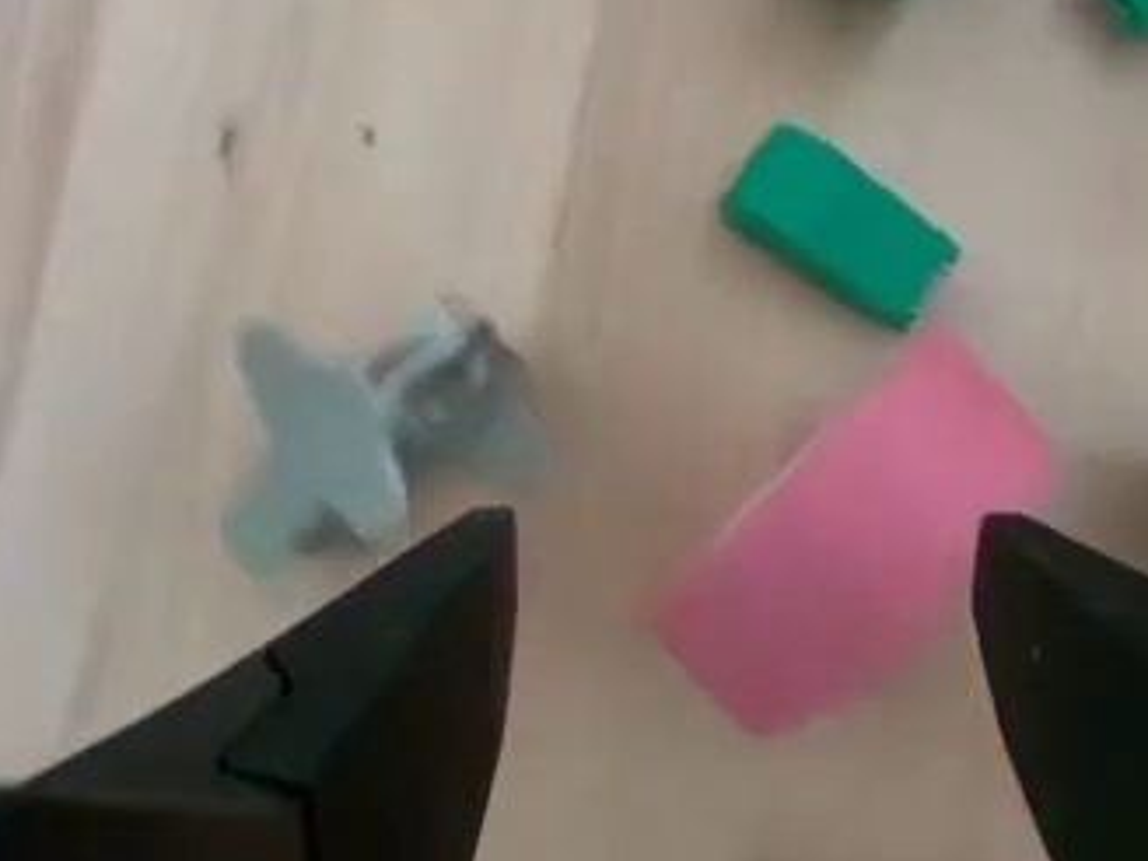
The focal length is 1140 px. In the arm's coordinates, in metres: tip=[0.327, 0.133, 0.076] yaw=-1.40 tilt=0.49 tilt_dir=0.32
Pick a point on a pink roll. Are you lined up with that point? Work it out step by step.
Pink roll: pixel (824, 589)
Going straight down, the gripper lands at: (760, 555)
Error right in the image ~ 0.008 m
Error up in the image ~ -0.004 m
Image right, in the arm's axes = (cos(yaw), sin(yaw)) = (cos(-1.40), sin(-1.40)) = (0.170, -0.985)
Image up, in the arm's axes = (-sin(yaw), cos(yaw)) = (0.985, 0.170)
Move = error right * image right + error up * image up = 0.008 * (0.170, -0.985) + (-0.004) * (0.985, 0.170) = (-0.003, -0.009) m
New position = tip + move = (0.327, 0.133) + (-0.003, -0.009) = (0.324, 0.124) m
Length of the move = sqrt((-0.003)**2 + (-0.009)**2) = 0.009 m
Lined up (within 0.02 m)? 0.009 < 0.02, so yes
